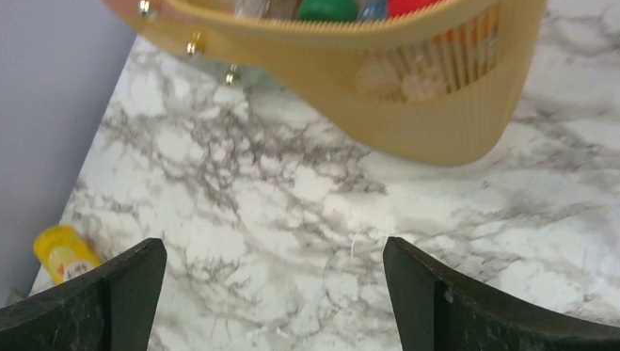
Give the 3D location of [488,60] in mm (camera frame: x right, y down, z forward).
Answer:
(105, -67, 247)

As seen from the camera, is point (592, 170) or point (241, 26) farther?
point (592, 170)

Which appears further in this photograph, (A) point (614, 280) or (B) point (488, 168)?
(B) point (488, 168)

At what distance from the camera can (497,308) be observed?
0.271 feet

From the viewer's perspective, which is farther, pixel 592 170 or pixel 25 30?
pixel 25 30

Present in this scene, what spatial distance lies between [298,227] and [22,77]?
0.523 metres

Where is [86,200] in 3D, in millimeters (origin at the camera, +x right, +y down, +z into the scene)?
(-393, 44, 692)

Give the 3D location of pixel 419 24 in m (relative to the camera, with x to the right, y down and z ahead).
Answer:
(0.049, -0.067, 0.188)

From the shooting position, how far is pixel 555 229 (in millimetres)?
400

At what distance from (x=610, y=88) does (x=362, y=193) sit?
0.266 meters

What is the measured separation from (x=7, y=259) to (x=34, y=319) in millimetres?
794

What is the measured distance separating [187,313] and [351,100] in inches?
15.67

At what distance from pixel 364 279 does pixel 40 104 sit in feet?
2.016

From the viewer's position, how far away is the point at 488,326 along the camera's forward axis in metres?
0.073

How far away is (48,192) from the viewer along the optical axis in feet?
2.369

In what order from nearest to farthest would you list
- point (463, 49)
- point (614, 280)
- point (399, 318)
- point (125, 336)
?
point (125, 336)
point (399, 318)
point (463, 49)
point (614, 280)

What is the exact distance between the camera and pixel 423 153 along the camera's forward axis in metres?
0.425

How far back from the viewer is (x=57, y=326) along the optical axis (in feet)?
0.247

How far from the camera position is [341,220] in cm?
49.2

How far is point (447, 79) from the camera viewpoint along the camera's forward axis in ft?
0.835

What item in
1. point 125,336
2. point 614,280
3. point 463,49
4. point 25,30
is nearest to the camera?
point 125,336

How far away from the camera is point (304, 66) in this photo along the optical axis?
0.262 meters

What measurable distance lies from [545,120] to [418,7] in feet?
1.006
